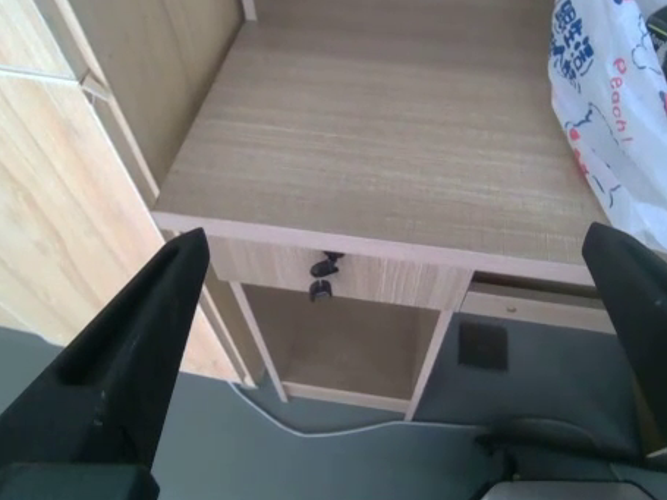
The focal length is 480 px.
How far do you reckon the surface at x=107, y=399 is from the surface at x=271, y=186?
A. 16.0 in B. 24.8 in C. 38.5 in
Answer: A.
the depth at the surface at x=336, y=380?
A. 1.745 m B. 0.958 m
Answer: B.
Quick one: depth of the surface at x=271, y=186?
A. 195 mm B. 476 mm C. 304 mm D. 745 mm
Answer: B.
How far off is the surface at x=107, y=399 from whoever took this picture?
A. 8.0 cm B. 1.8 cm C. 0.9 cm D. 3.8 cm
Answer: A.
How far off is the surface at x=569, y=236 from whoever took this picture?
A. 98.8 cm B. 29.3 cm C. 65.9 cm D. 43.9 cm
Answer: D.
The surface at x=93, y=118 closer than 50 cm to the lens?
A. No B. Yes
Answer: B.
